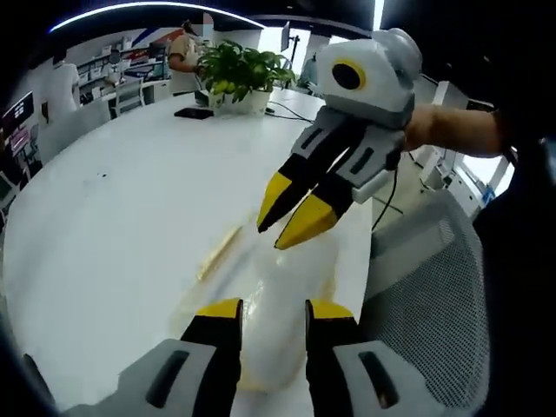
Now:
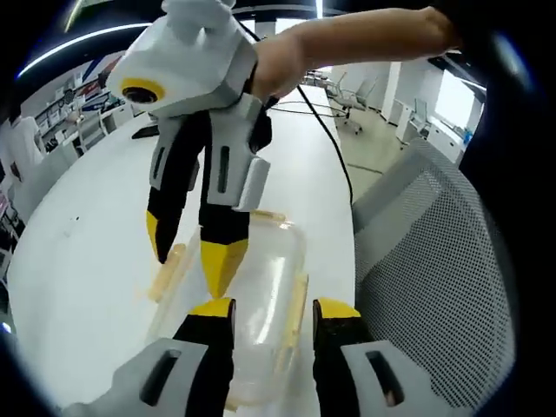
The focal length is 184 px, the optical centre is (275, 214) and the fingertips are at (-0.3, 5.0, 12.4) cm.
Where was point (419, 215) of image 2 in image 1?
[430, 256]
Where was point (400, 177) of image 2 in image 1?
[420, 220]
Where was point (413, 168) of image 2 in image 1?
[433, 216]
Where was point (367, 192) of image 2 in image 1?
[390, 225]
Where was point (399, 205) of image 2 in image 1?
[414, 243]
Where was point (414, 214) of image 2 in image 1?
[426, 255]
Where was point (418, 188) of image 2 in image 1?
[433, 233]
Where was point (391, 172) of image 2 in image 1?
[414, 214]
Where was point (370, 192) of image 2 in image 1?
[391, 226]
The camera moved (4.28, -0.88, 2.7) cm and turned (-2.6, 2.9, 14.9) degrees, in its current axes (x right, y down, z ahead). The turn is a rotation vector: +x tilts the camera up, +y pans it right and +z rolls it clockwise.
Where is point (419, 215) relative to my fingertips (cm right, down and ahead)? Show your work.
Match in image 1: (430, 256)
Lens distortion: too large to triangulate
Depth: about 19.1 cm
Right of the camera: about 19.3 cm
Down from the camera: about 0.1 cm
From the fingertips = (right, down, depth) - fingertips = (19.3, 0.1, 19.1) - (-0.3, 5.0, 12.4) = (19.6, -4.9, 6.7) cm
Between the fingers? no
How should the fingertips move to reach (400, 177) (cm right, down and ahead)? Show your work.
Match in image 1: (420, 220)
Lens distortion: too large to triangulate
Depth: about 21.5 cm
Right of the camera: about 18.0 cm
Down from the camera: about -5.3 cm
From the fingertips = (right, down, depth) - fingertips = (18.0, -5.3, 21.5) - (-0.3, 5.0, 12.4) = (18.3, -10.3, 9.1) cm
Between the fingers? no
